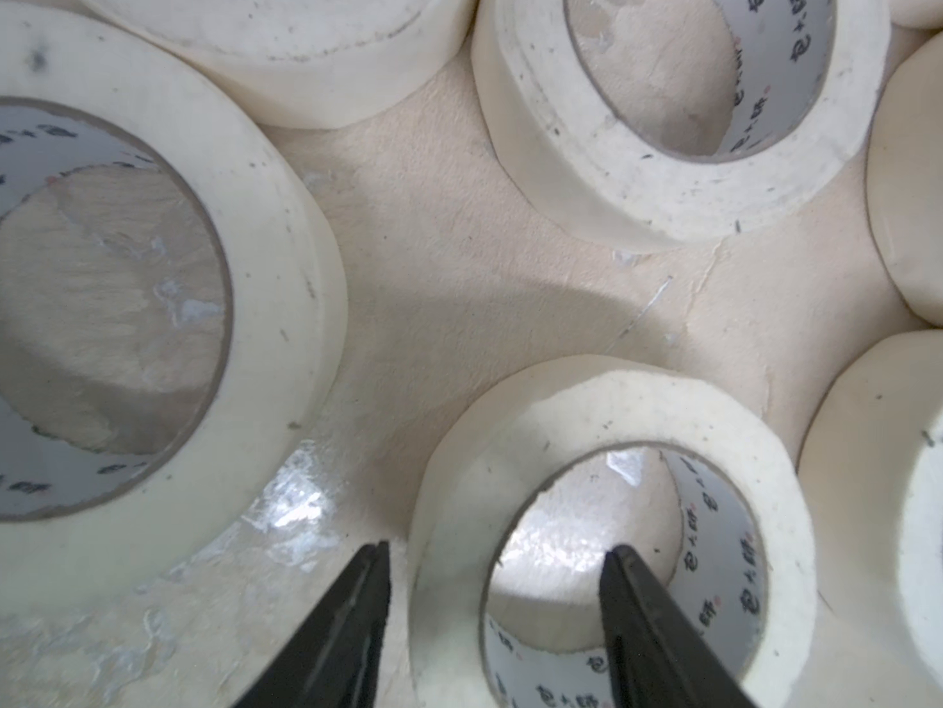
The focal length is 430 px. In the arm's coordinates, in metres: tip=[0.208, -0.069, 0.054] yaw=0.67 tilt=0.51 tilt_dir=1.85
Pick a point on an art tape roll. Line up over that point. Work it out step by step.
Art tape roll: pixel (39, 522)
Going straight down, the gripper lands at: (500, 561)
Gap right in the image ≈ -0.095 m
Gap up in the image ≈ 0.013 m
Image right, in the arm's axes = (cos(yaw), sin(yaw)) = (cos(0.67), sin(0.67)) = (0.784, 0.621)
Image up, in the arm's axes = (-sin(yaw), cos(yaw)) = (-0.621, 0.784)
Move = gap right × image right + gap up × image up = -0.095 × (0.784, 0.621) + 0.013 × (-0.621, 0.784) = (-0.083, -0.049) m
Goal = tip + move = (0.208, -0.069) + (-0.083, -0.049) = (0.125, -0.118) m
Distance to move = √((-0.083)² + (-0.049)²) = 0.096 m
Lined up already (within 0.02 m)? 0.096 ≥ 0.02, so no
